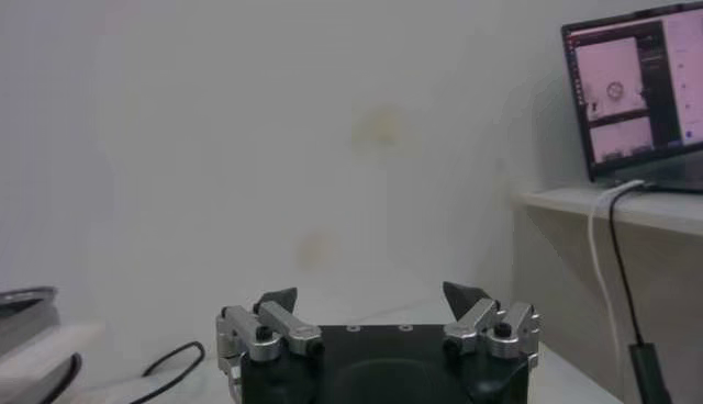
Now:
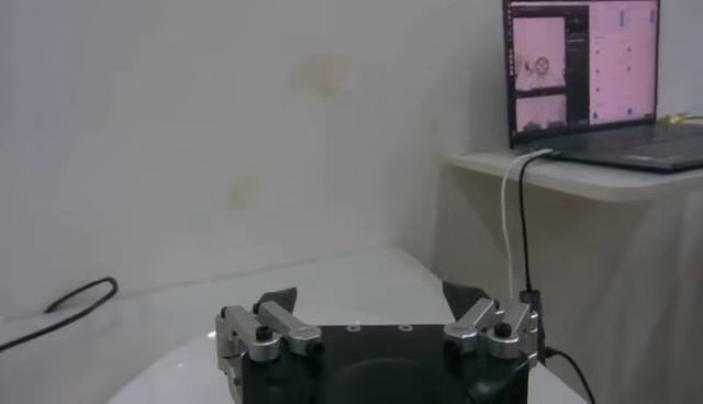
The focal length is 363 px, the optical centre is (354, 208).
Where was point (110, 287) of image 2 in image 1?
[198, 352]
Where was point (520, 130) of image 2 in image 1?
[599, 160]
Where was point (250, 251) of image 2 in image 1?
[325, 309]
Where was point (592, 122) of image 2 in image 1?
[686, 142]
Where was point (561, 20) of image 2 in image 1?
[632, 40]
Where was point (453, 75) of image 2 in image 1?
[515, 112]
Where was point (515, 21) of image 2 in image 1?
[578, 50]
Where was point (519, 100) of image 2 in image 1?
[593, 129]
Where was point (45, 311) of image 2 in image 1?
[143, 374]
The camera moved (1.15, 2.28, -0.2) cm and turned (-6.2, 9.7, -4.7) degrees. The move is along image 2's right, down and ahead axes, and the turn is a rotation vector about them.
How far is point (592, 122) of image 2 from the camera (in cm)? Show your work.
Same point in image 1: (686, 142)
Lens distortion: small
Corrected for the turn = (686, 142) rotated by (6.2, -9.7, 4.7) degrees = (598, 134)
Disparity in y = 134 − 122 = 12 px
Pixels from centre = 134 − 208 = -74 px
Depth = (focal length × move down − pixels from centre × move ahead) ÷ disparity = (363 × 2.28 − (-74) × (-0.2)) ÷ 12 = (827.64 − 14.8) ÷ 12 = 812.84 ÷ 12 = 67.7 cm
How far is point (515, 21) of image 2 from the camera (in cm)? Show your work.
Same point in image 1: (578, 50)
Lens distortion: small
Corrected for the turn = (578, 50) rotated by (6.2, -9.7, 4.7) degrees = (522, 34)
Disparity in y = 34 − 21 = 13 px
Pixels from centre = 34 − 208 = -174 px
Depth = (focal length × move down − pixels from centre × move ahead) ÷ disparity = (363 × 2.28 − (-174) × (-0.2)) ÷ 13 = (827.64 − 34.8) ÷ 13 = 792.84 ÷ 13 = 61.0 cm
